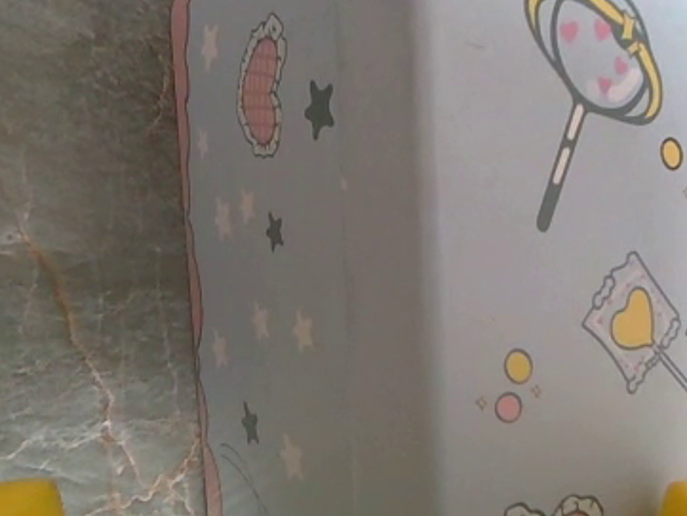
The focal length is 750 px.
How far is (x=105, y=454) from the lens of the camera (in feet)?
0.43

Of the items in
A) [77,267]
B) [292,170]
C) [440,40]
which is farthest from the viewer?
[77,267]

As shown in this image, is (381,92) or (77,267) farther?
(77,267)

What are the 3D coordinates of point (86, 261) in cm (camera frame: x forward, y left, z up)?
(12.5, 4.3, -0.1)

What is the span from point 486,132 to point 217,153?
54 mm

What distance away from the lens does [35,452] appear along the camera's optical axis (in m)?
0.12

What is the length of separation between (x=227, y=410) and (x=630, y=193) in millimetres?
74

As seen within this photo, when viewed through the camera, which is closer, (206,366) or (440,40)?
(440,40)

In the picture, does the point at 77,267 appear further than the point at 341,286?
Yes

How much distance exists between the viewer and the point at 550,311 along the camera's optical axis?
0.07 metres

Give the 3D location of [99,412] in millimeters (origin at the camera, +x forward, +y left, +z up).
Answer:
(130, 42, -27)

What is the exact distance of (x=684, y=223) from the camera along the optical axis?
0.278ft

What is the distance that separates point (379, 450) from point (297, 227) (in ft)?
0.09

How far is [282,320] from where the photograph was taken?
0.10m

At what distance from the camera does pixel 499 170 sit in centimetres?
6.9

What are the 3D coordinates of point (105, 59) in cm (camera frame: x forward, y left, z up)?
(12.2, 3.9, 3.2)

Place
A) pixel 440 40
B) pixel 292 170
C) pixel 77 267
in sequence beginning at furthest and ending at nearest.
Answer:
pixel 77 267 → pixel 292 170 → pixel 440 40

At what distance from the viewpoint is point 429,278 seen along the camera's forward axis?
0.220 feet

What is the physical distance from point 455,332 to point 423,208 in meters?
0.01

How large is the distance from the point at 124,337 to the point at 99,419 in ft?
0.05

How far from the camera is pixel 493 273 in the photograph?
0.231 ft

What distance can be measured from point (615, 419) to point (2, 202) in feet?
0.31

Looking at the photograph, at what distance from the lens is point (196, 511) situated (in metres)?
0.14
